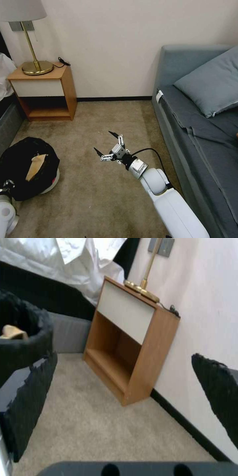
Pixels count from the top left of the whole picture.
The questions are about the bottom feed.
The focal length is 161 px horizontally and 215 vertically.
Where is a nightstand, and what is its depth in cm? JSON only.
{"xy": [128, 346], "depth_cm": 122.8}
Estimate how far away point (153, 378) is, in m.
1.038
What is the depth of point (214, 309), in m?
0.885
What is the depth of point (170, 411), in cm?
102.5
